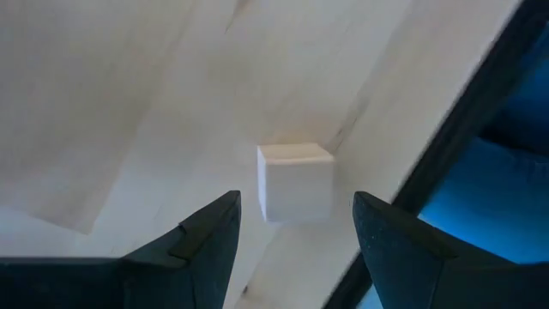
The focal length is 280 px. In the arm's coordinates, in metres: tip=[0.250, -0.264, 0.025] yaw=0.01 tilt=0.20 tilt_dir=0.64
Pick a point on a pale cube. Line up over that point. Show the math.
Pale cube: pixel (295, 182)
Going straight down, the gripper lands at: (296, 197)
Offset right in the image: about -0.001 m
Offset up in the image: about 0.007 m
Image right, in the arm's axes = (cos(yaw), sin(yaw)) = (cos(0.01), sin(0.01)) = (1.000, 0.010)
Image up, in the arm's axes = (-sin(yaw), cos(yaw)) = (-0.010, 1.000)
Move = offset right * image right + offset up * image up = -0.001 * (1.000, 0.010) + 0.007 * (-0.010, 1.000) = (-0.001, 0.007) m
New position = tip + move = (0.250, -0.264) + (-0.001, 0.007) = (0.249, -0.257) m
Length of the move = sqrt((-0.001)^2 + 0.007^2) = 0.007 m
Lined up before moving (within 0.02 m)? 0.007 < 0.02, so yes
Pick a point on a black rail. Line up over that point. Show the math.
Black rail: pixel (429, 163)
Going straight down, the gripper lands at: (296, 197)
Offset right in the image: about 0.085 m
Offset up in the image: about 0.003 m
Image right, in the arm's axes = (cos(yaw), sin(yaw)) = (cos(0.01), sin(0.01)) = (1.000, 0.010)
Image up, in the arm's axes = (-sin(yaw), cos(yaw)) = (-0.010, 1.000)
Move = offset right * image right + offset up * image up = 0.085 * (1.000, 0.010) + 0.003 * (-0.010, 1.000) = (0.085, 0.004) m
New position = tip + move = (0.250, -0.264) + (0.085, 0.004) = (0.335, -0.260) m
Length of the move = sqrt(0.085^2 + 0.004^2) = 0.085 m
Lined up before moving (within 0.02 m)? 0.085 >= 0.02, so no
